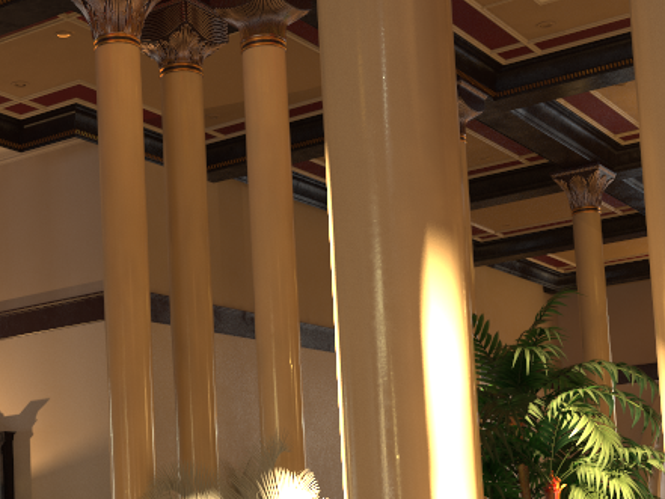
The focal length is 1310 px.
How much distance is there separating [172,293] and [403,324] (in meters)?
7.63

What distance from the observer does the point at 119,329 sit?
984 cm

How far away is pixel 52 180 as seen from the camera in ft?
50.4

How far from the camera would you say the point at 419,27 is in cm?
339

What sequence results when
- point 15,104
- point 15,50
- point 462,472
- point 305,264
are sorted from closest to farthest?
point 462,472, point 15,50, point 15,104, point 305,264

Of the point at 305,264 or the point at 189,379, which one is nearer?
the point at 189,379

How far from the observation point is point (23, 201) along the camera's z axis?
15.6m

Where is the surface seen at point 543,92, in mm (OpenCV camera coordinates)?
(2188, -1607, 14068)

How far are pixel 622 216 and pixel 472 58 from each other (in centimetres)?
825

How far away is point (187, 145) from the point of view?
429 inches

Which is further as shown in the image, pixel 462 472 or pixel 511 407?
pixel 511 407

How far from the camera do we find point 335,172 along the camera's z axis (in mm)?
3384

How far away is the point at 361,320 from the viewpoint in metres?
3.25

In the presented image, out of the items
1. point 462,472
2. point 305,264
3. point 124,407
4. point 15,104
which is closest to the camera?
point 462,472

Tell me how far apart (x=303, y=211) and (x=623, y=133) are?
4382 mm

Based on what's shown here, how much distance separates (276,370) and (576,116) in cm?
714

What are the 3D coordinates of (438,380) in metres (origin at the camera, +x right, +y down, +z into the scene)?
(0.26, 0.32, 3.19)

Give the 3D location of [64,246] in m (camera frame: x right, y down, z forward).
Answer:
(-3.08, -0.03, 15.12)

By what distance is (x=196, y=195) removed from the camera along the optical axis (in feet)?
35.5

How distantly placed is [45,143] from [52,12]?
3595 millimetres

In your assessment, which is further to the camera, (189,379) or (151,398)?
(189,379)

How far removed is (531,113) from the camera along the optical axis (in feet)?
49.2

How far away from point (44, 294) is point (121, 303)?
5562mm
